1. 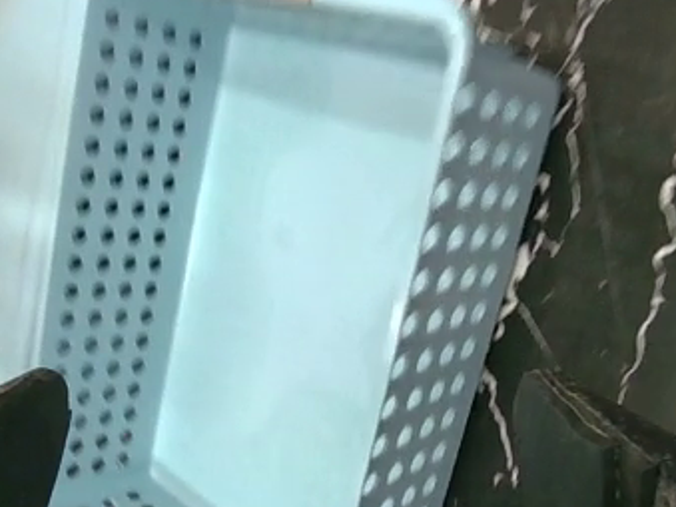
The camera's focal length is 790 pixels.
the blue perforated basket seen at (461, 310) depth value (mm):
279
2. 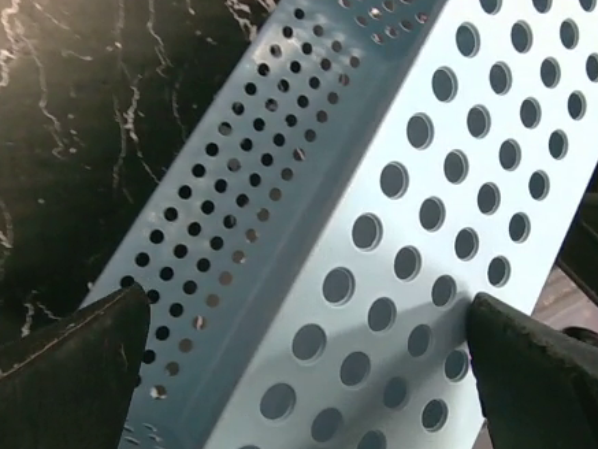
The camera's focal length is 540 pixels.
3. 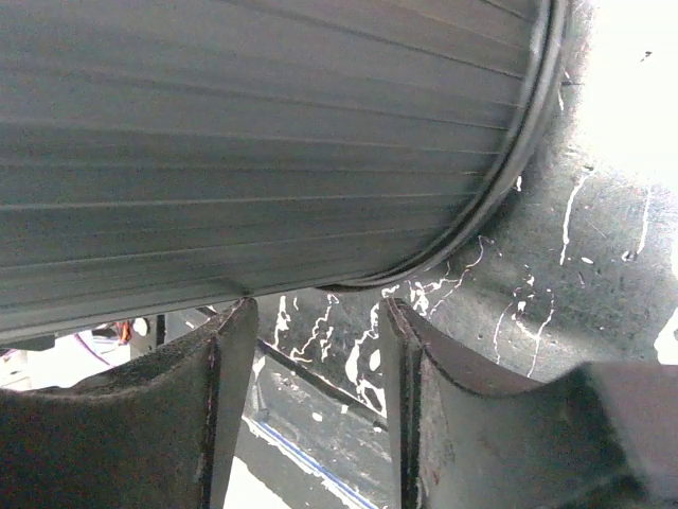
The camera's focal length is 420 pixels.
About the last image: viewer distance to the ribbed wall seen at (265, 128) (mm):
102
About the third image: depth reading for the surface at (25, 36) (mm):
69
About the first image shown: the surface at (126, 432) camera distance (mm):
449
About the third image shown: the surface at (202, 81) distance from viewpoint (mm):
88
